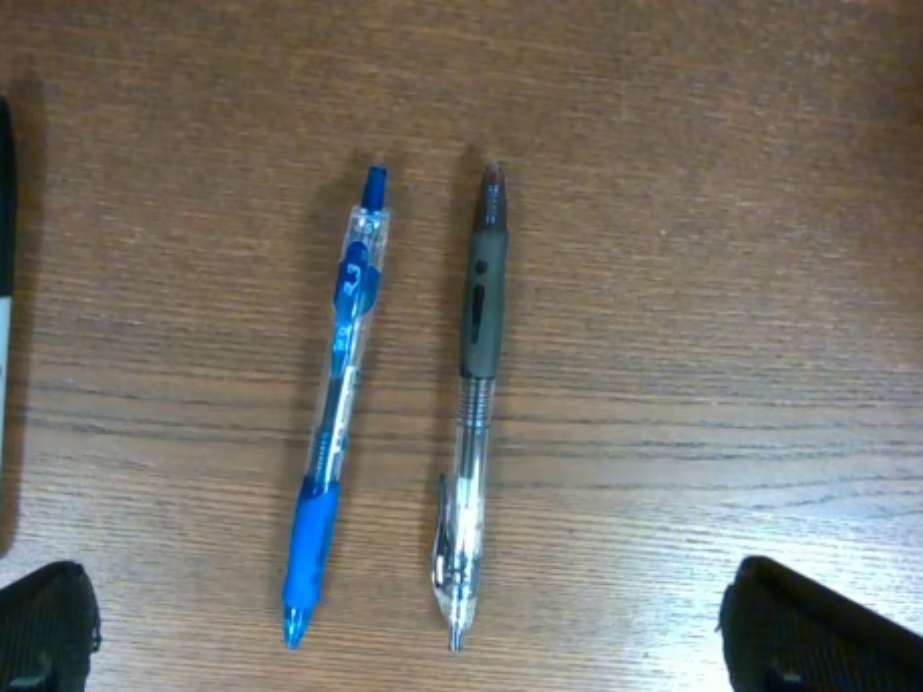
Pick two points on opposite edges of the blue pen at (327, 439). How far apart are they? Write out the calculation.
Actual size ≈ 14.4 cm
Edge pixels: (289, 646), (379, 167)
Size in pixels = √((379 − 289)² + (646 − 167)²) = 487 px
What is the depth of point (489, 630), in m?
0.209
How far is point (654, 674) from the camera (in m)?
0.214
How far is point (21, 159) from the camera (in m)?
0.174
